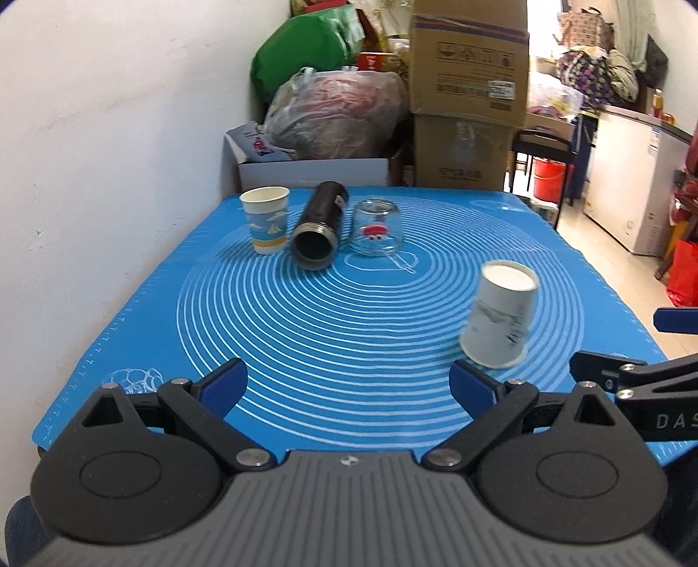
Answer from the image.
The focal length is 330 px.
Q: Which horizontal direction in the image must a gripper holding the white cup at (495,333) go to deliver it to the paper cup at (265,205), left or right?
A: Left.
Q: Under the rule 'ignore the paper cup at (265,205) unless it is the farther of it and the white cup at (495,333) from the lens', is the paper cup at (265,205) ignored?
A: No.
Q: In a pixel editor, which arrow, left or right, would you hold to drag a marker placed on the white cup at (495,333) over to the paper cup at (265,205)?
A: Left.
